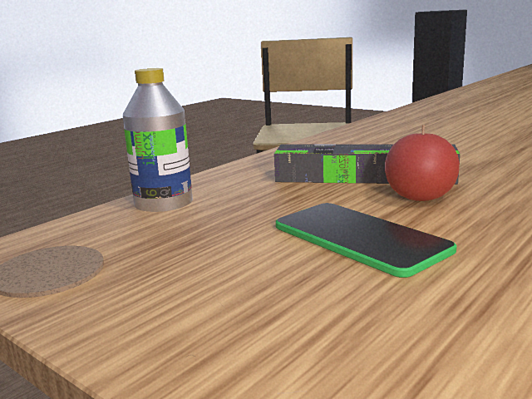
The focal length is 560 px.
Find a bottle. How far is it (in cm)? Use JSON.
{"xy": [156, 145], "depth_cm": 58.3}
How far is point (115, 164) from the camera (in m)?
3.956
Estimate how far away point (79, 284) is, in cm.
44.6
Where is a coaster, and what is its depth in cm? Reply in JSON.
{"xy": [49, 271], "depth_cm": 46.5}
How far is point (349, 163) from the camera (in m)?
0.663
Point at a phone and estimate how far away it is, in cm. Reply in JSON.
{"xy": [367, 238], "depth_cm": 48.7}
